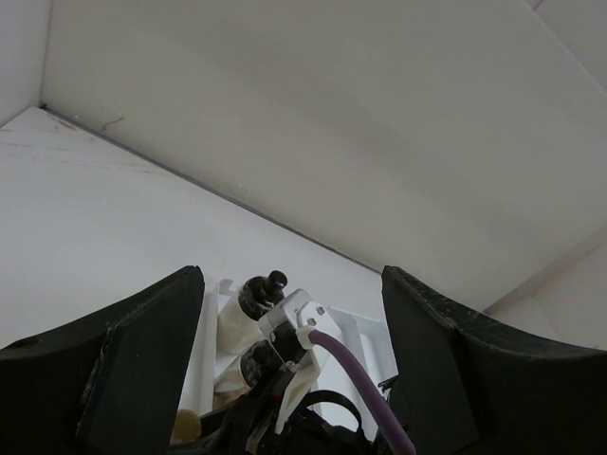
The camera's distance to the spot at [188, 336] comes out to thirteen centimetres.
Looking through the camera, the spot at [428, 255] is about ninety centimetres away.
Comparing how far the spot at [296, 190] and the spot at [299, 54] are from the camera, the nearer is the spot at [299, 54].
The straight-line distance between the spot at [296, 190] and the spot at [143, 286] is thirty-six centimetres.
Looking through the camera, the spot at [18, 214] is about forty-seven centimetres away.
